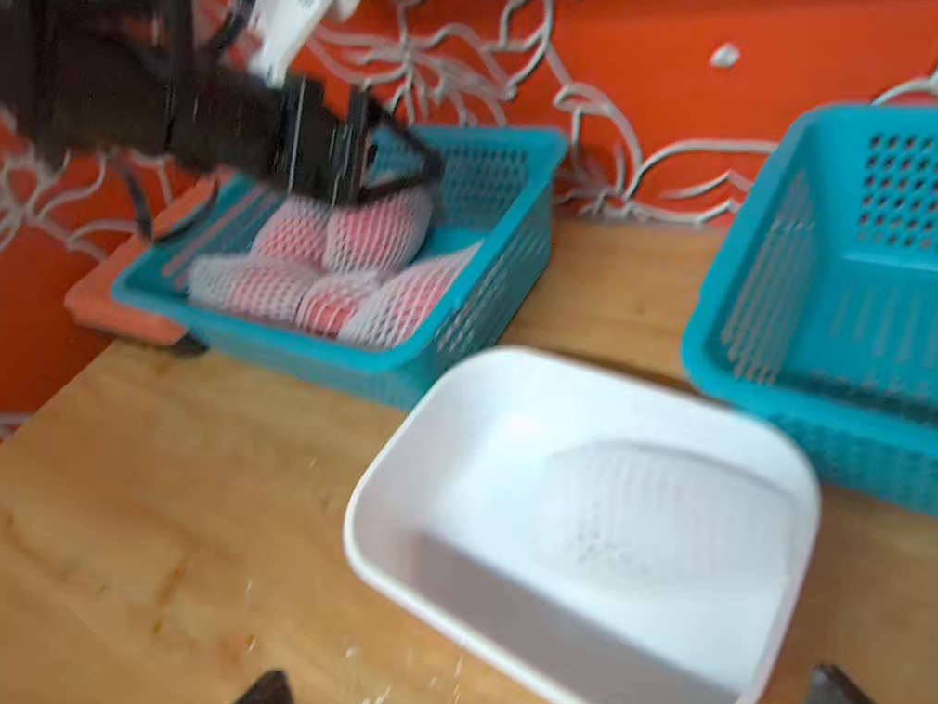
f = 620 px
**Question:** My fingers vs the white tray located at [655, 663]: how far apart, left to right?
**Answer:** 5.4 centimeters right

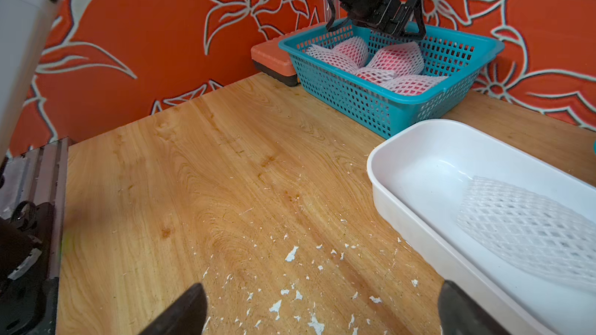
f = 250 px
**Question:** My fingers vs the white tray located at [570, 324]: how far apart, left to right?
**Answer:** 22.1 centimeters right

